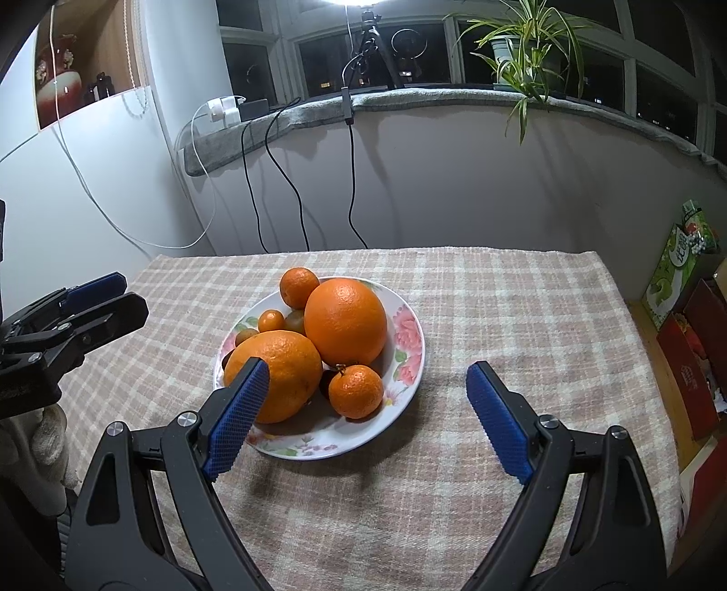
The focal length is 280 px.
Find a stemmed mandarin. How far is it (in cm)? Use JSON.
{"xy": [356, 391], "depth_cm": 16.9}
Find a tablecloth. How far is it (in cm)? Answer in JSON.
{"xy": [523, 318], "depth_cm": 24.1}
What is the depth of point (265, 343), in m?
0.168
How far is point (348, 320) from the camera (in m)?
0.195
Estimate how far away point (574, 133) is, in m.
0.326
